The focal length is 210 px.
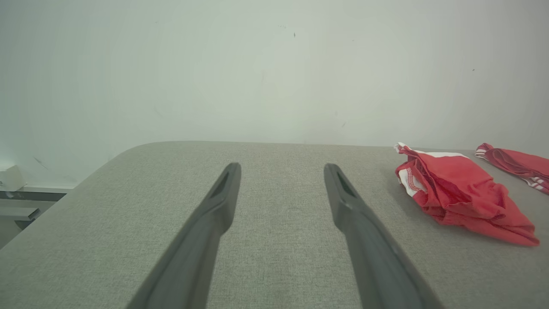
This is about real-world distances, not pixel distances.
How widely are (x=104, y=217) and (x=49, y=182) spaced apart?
30.64 inches

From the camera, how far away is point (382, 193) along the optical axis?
0.327 m

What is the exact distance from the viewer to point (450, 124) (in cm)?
70.0

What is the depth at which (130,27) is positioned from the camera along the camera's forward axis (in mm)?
532

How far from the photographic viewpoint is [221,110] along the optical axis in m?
0.644

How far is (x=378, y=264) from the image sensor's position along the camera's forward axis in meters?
0.063

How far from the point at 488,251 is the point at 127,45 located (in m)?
0.862

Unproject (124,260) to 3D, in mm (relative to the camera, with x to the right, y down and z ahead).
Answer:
(-166, 106, 219)

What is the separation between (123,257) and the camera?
0.221m

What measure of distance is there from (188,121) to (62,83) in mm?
388

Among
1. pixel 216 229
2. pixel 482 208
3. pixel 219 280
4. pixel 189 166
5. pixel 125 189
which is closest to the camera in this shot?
pixel 216 229

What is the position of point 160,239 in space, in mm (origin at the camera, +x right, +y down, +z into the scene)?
(-138, 91, 242)

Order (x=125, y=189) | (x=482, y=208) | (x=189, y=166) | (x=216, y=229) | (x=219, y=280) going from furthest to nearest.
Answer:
(x=189, y=166), (x=125, y=189), (x=482, y=208), (x=219, y=280), (x=216, y=229)

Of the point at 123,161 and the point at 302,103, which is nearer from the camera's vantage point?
the point at 123,161

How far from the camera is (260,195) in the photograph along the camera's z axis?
1.022 ft

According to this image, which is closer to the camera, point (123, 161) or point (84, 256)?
point (84, 256)

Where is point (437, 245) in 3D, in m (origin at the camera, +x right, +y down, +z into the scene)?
(0.201, 0.102, 0.248)

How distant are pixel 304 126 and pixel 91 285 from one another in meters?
0.613

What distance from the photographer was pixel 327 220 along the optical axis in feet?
0.899

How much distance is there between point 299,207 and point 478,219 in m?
0.221

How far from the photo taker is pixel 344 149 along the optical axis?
1.577 ft

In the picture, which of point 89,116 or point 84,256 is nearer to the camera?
point 84,256

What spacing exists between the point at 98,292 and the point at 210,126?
537 millimetres
